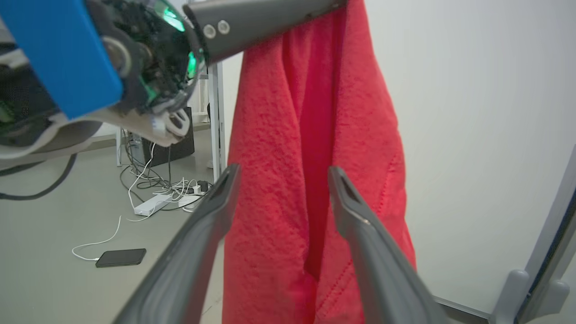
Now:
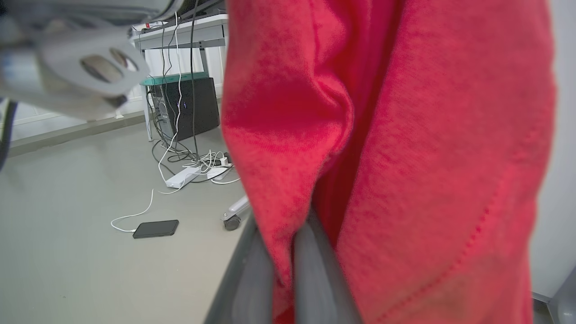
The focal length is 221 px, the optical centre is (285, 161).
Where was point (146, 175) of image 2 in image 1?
[113, 201]
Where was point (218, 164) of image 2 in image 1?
[191, 192]
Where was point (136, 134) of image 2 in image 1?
[103, 159]
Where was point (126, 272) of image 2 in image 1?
[86, 303]
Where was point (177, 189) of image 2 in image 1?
[146, 217]
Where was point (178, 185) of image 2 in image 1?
[147, 213]
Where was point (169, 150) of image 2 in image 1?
[140, 177]
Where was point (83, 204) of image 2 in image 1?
[41, 229]
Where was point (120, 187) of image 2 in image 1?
[83, 213]
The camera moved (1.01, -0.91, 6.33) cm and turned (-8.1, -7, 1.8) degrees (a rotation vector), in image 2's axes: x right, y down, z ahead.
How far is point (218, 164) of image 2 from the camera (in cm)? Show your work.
Match in image 1: (191, 192)
Lens distortion: small
Corrected for the turn = (191, 192) rotated by (8.1, 7, -1.8) degrees = (223, 162)
Shift in x = 223 - 218 = 5 px, too small to triangulate
Depth ~ 138.0 cm
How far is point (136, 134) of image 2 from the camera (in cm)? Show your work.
Match in image 1: (103, 159)
Lens distortion: small
Corrected for the turn = (103, 159) rotated by (8.1, 7, -1.8) degrees = (143, 134)
Shift in x = 143 - 136 = 7 px, too small to triangulate
Depth ~ 210.6 cm
